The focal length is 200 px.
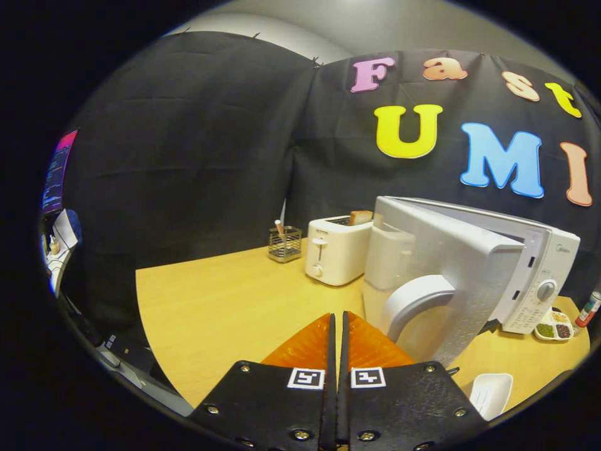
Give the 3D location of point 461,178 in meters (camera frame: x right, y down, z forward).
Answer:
(0.543, -0.199, 0.536)

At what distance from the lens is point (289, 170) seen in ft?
3.460

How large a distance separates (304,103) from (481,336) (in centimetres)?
134.1

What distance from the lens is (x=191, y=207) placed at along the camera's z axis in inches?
32.96

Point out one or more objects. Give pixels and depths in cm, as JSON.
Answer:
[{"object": "wooden table", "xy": [217, 313], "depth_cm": 33.7}]

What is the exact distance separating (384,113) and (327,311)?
0.896 m

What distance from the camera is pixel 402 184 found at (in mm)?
701

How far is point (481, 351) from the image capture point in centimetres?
16.3

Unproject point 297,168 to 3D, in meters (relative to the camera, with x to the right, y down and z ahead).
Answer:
(-0.027, -0.338, 1.040)

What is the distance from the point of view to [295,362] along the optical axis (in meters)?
0.075

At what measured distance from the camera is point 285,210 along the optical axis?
111.7cm

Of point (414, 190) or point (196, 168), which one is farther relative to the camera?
point (196, 168)

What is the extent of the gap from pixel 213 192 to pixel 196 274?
51.8 centimetres

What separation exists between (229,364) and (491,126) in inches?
40.93

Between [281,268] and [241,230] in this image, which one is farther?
[241,230]

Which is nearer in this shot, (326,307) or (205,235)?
(326,307)

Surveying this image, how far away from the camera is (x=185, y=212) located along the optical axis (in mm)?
823

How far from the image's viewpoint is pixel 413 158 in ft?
2.163
